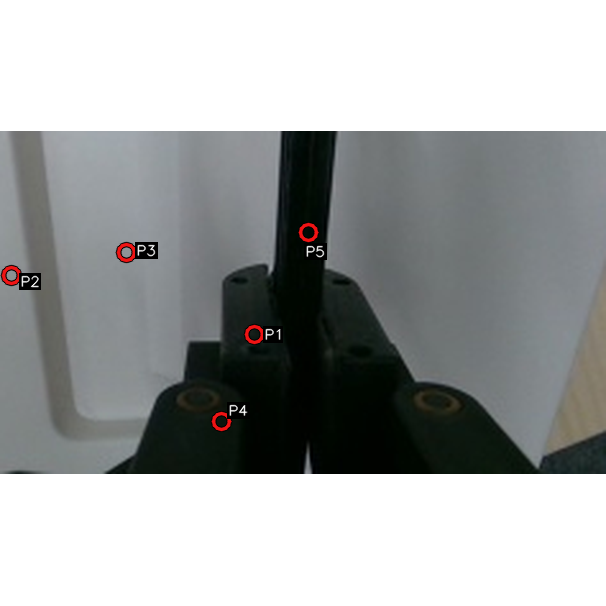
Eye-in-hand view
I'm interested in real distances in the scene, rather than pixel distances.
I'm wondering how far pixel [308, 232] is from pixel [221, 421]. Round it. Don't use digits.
Three centimetres
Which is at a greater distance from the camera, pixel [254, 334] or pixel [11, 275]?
Pixel [11, 275]
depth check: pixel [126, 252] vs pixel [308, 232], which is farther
Pixel [126, 252]
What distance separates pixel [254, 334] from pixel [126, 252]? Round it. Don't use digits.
Eleven centimetres
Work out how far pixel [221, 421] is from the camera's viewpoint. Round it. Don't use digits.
Seven centimetres
